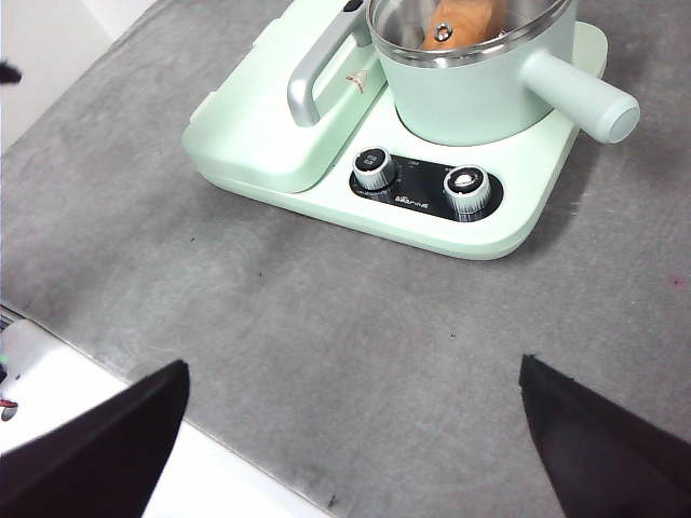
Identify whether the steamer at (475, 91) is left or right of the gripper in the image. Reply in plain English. From the hand's current position, the steamer at (475, 91) is to the right.
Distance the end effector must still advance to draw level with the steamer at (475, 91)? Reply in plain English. Looking down the gripper's axis, the fingertips are behind the steamer at (475, 91) by 10.9 inches.
